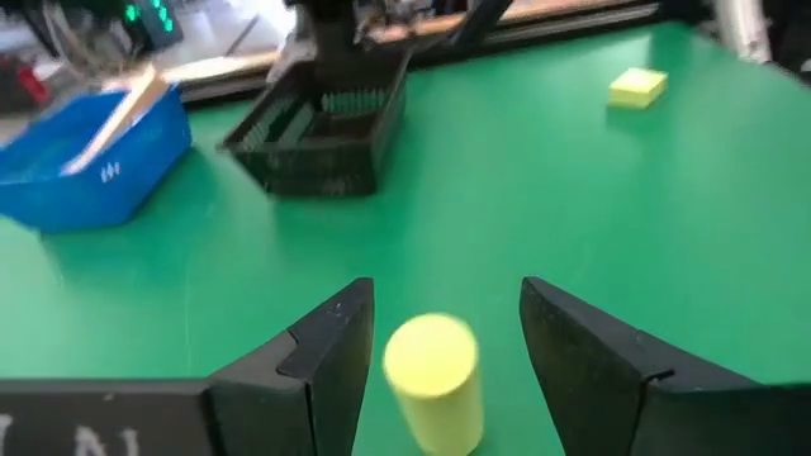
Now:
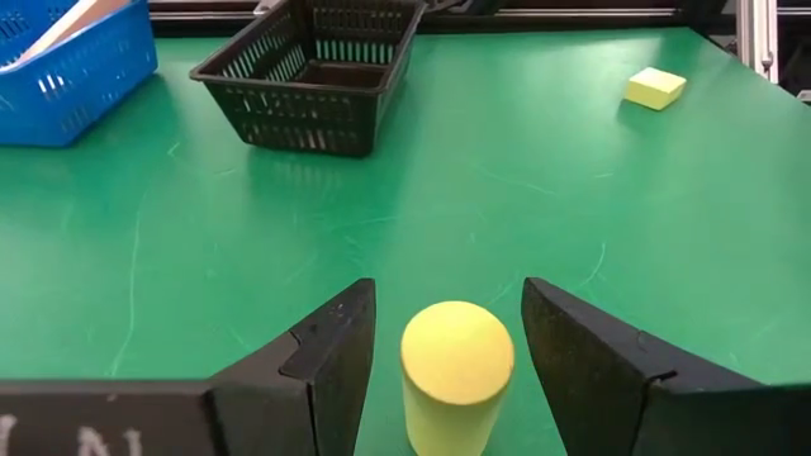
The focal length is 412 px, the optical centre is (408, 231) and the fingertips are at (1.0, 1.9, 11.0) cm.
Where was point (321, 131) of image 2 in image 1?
[329, 178]
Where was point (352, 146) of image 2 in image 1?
[358, 186]
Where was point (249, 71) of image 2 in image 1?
[265, 133]
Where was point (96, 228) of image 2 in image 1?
[154, 285]
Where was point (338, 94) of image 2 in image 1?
[337, 147]
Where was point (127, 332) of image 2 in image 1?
[186, 367]
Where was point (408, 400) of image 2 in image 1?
[406, 407]
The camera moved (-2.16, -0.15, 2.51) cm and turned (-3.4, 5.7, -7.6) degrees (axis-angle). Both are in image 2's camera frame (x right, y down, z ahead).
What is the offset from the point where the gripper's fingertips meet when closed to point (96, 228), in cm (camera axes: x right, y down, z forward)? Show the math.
Same point in image 1: (154, 285)
Lens distortion: small
Corrected for the turn = (154, 285) rotated by (3.4, -5.7, 7.6) degrees = (91, 224)
Disparity in x = 91 - 96 = -5 px, too small to triangulate
Estimated depth ~ 22.0 cm
Right of the camera ~ -16.9 cm
Down from the camera ~ -0.2 cm
Offset = (right, down, depth) - fingertips = (-16.9, -0.2, 22.0) - (1.0, 1.9, 11.0) = (-17.9, -2.1, 11.0) cm
Would closing now pinch that exact spot? no
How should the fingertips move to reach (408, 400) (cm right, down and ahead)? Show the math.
Same point in image 1: (406, 407)
Lens distortion: small
Corrected for the turn = (406, 407) rotated by (3.4, -5.7, 7.6) degrees = (344, 376)
Disparity in x = 344 - 408 = -64 px
Pixels from centre = 344 - 408 = -64 px
Depth = (focal length * move right - pixels from centre * move ahead) / disparity = (412 * (-2.16) - (-64) * 2.51) / (-64) = (-889.92 - (-160.64)) / (-64) = -729.28 / (-64) = 11.4 cm
Right of the camera = (x - centre x) * depth / focal length = (408 - 408) * 11.4 / 412 = 0.0 cm
Down from the camera = (y - centre y) * depth / focal length = (400 - 231) * 11.4 / 412 = 4.7 cm
Offset = (right, down, depth) - fingertips = (0.0, 4.7, 11.4) - (1.0, 1.9, 11.0) = (-1.0, 2.8, 0.4) cm
Would closing now pinch that exact spot? no
